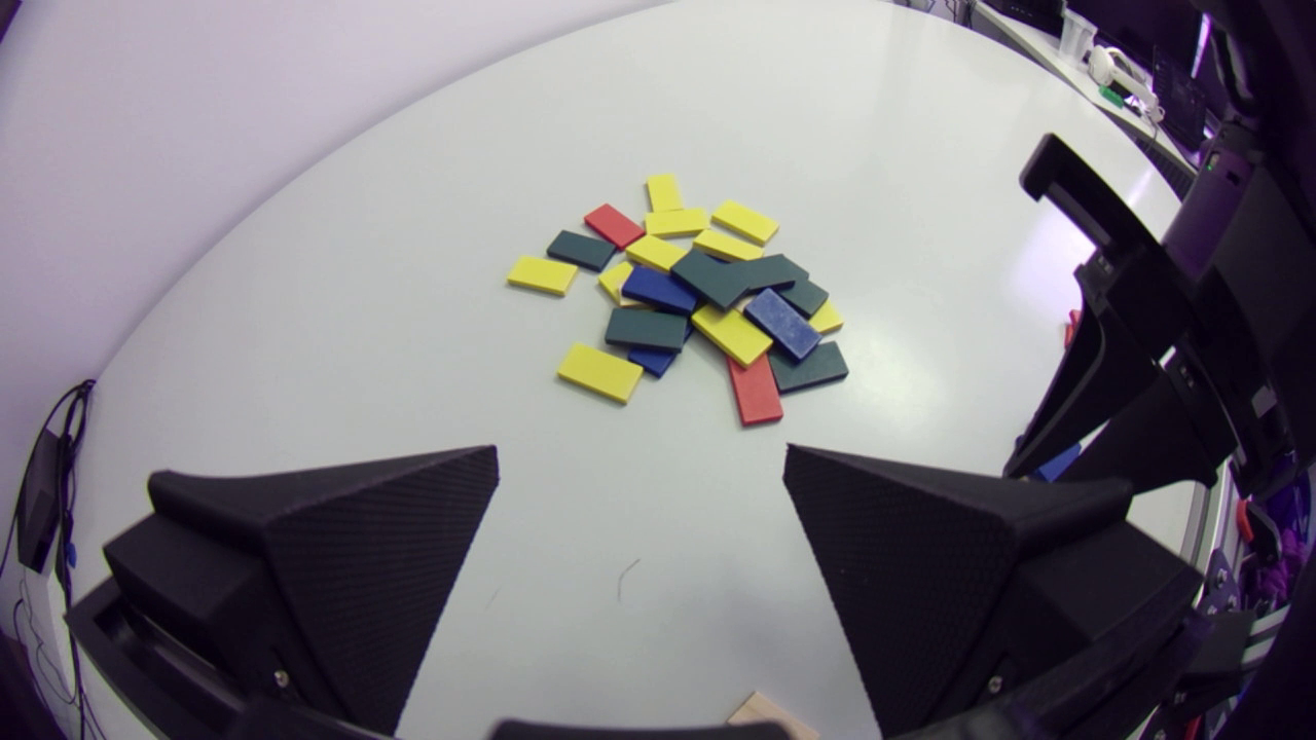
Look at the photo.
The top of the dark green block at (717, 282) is 2.1cm above the work surface.
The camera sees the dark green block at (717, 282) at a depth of 25.2cm.
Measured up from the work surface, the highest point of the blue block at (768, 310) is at 1.6cm.
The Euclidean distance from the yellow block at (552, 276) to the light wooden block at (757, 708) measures 26.2cm.
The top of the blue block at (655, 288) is 1.7cm above the work surface.
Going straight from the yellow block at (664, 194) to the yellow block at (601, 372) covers 14.6cm.
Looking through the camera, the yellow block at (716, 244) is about 28.3cm away.
